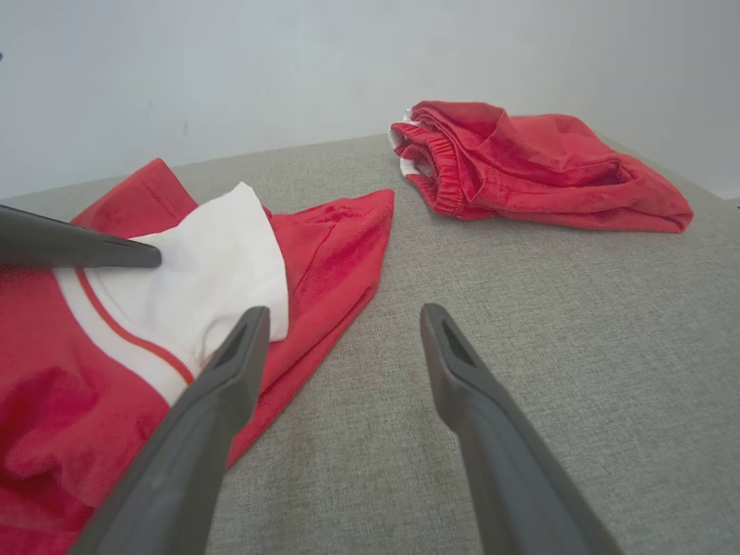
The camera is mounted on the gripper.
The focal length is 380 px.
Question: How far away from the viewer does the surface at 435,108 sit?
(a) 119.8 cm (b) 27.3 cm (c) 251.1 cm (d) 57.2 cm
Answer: b

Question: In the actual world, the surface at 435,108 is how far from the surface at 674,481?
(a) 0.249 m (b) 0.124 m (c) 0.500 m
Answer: a

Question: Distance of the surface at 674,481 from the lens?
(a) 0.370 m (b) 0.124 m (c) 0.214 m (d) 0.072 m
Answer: b

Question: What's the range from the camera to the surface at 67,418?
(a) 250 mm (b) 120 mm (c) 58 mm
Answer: b

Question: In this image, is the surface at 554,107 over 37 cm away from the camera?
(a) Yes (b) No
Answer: a

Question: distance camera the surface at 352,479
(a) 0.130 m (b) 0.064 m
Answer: a

